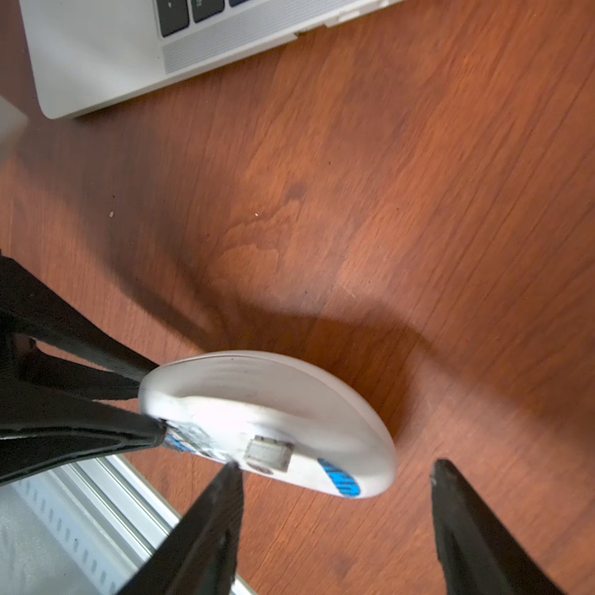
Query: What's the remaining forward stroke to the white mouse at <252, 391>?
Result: 1.2 in.
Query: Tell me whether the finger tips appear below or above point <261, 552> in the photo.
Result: Above.
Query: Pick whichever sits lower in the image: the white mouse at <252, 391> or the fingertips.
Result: The fingertips.
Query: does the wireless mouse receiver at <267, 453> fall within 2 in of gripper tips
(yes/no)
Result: Yes.
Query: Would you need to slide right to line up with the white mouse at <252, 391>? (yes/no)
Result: No.
